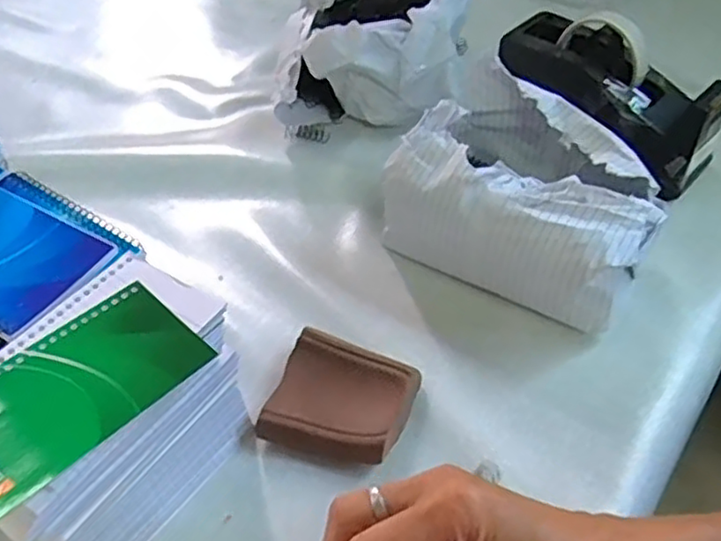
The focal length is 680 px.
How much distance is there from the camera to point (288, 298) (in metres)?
0.54

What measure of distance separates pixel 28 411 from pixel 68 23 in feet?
2.37

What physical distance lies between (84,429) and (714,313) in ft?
1.48

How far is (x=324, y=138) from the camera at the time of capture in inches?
26.78

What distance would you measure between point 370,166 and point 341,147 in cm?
4.4

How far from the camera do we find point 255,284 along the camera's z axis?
546 mm

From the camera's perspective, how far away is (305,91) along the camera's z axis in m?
0.68

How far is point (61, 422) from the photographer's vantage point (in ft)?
1.09

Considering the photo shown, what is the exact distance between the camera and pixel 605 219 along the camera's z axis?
1.486ft

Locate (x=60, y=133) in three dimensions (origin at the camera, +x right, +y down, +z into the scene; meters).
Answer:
(-0.298, -0.136, 0.672)

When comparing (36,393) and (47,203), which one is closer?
(36,393)

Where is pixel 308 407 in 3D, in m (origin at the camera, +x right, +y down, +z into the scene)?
(-0.035, 0.090, 0.446)

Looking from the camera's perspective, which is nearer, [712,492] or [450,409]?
[450,409]

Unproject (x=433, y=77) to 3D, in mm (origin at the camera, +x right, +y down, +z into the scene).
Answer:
(69, -184, 646)

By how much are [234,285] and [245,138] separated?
196 millimetres

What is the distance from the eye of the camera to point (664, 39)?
0.93 meters

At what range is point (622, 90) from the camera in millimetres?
590

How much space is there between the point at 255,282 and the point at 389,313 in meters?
0.11

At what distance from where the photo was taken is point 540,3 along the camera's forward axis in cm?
84.6

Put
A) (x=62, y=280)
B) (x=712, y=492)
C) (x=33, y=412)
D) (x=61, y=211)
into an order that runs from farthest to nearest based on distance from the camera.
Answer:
(x=712, y=492)
(x=61, y=211)
(x=62, y=280)
(x=33, y=412)

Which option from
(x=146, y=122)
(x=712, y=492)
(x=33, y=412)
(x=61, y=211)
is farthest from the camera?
(x=712, y=492)

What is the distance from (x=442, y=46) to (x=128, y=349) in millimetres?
415
